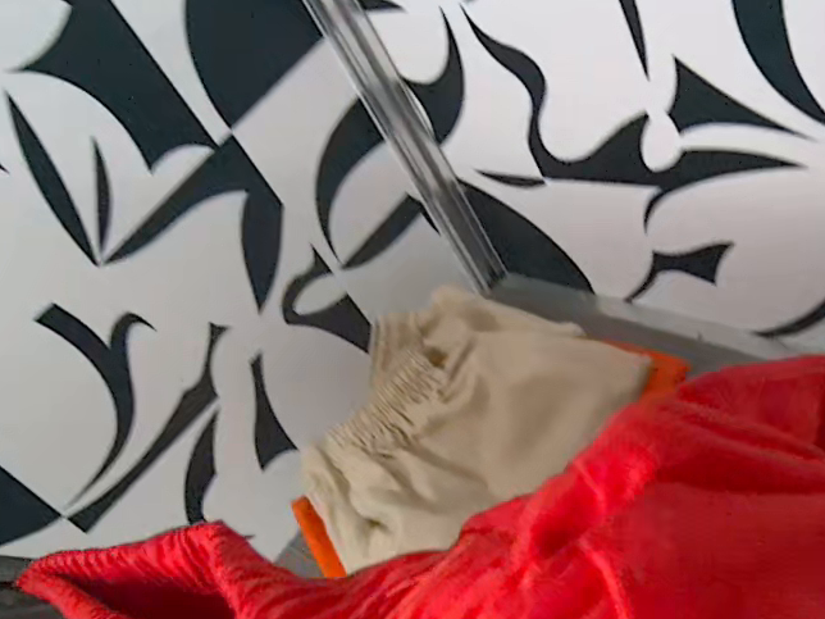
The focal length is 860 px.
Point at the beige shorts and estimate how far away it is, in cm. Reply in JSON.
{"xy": [496, 390], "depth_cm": 73.0}
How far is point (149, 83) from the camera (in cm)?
72.2
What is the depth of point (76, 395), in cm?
74.1
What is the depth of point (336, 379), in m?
0.913
